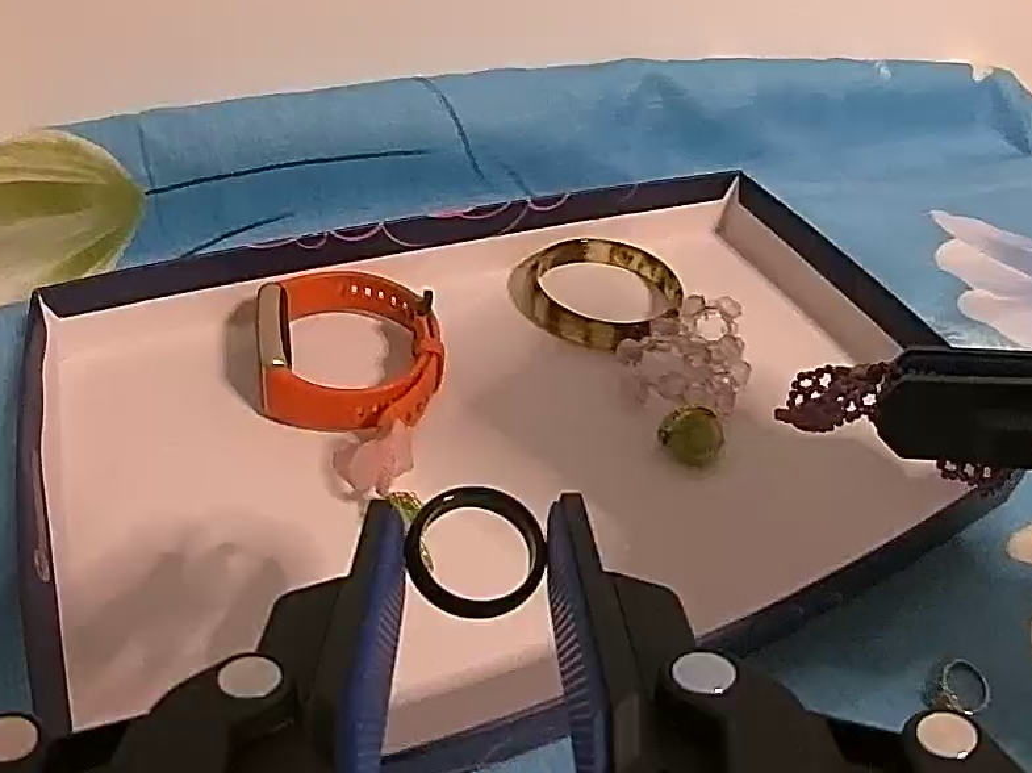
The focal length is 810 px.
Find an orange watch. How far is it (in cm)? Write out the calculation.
Pixel: (299, 402)
Endpoints: (258, 351), (443, 351)
Size in the image = 443 - 258 = 185 px
Real size ~ 5.8 cm
Depth = focal length * real size / size in the image = 810 * 5.8 / 185 = 25.4 cm
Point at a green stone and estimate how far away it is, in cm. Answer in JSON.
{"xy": [693, 433], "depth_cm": 24.6}
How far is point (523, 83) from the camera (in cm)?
38.7
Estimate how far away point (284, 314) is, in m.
0.261
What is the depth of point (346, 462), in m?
0.235
